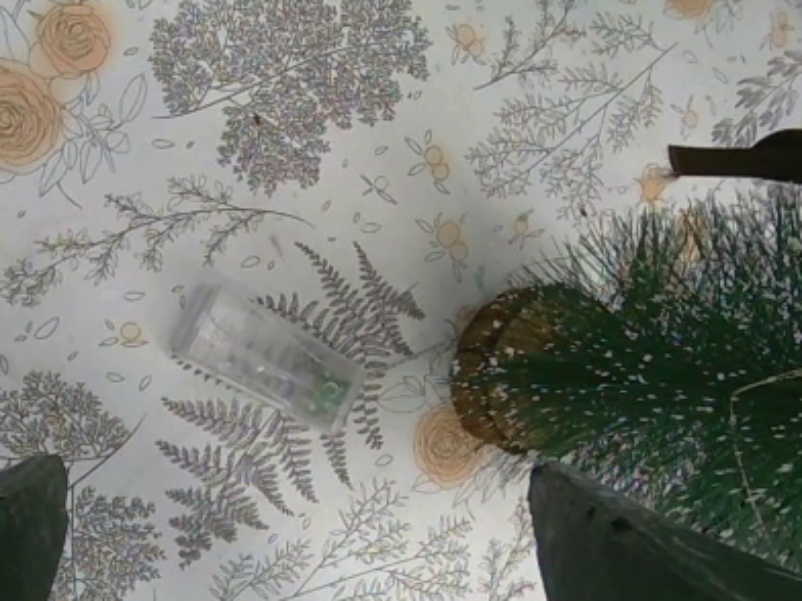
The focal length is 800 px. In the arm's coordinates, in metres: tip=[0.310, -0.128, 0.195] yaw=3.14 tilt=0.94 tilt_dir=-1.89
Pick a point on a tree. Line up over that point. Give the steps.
Tree: at (743, 366)
Going straight down, the gripper lands at: (117, 424)
Gap right in the picture ≈ 0.121 m
Gap up in the picture ≈ 0.023 m
Picture right, in the arm's axes = (cos(yaw), sin(yaw)) = (cos(3.14), sin(3.14)) = (-1.000, 0.002)
Picture up, in the arm's axes = (-sin(yaw), cos(yaw)) = (-0.002, -1.000)
Move = gap right · picture right + gap up · picture up = 0.121 · (-1.000, 0.002) + 0.023 · (-0.002, -1.000) = (-0.121, -0.023) m
Goal = tip + move = (0.310, -0.128) + (-0.121, -0.023) = (0.189, -0.151) m
Distance to move = √((-0.121)² + (-0.023)²) = 0.123 m
Lined up before moving (within 0.02 m)? 0.123 ≥ 0.02, so no
